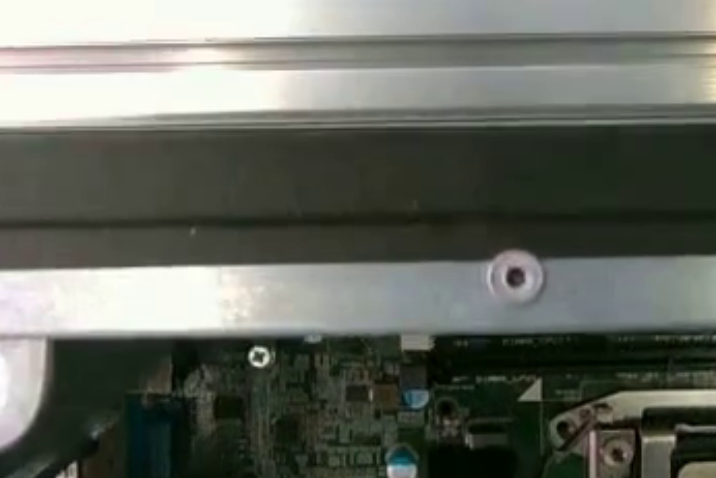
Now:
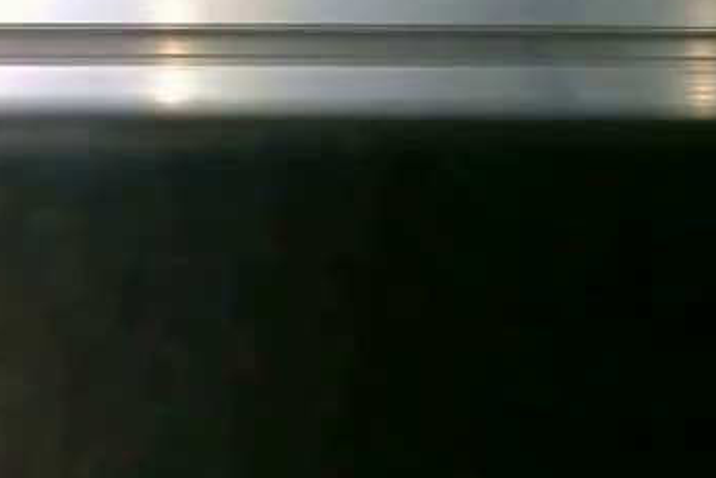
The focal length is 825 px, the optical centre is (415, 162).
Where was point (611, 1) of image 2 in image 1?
out of view
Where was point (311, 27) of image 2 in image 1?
[617, 35]
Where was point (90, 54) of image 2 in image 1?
[448, 59]
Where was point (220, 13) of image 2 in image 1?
[547, 25]
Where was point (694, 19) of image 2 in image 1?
out of view
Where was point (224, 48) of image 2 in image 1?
[550, 52]
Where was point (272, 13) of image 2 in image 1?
[587, 24]
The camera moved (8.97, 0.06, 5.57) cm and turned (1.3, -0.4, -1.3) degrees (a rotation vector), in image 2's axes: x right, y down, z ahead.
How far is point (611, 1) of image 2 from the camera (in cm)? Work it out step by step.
Same point in image 1: out of view, so can't triangulate
Estimated depth ≈ 19.8 cm
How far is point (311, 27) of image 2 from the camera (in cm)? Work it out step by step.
Same point in image 1: (617, 35)
Lens distortion: small
Without the rotation = (617, 35) rotated by (-1.3, 0.4, 1.3) degrees = (625, 59)
Shift in x = 625 - 311 = 314 px
Pixels from centre = 625 - 415 = 210 px
Depth = (focal length · move right - pixels from centre · move ahead) / shift = (825 · 8.97 - 210 · 5.57) / 314 = (7400.25 - 1169.7) / 314 = 6230.55 / 314 = 19.8 cm
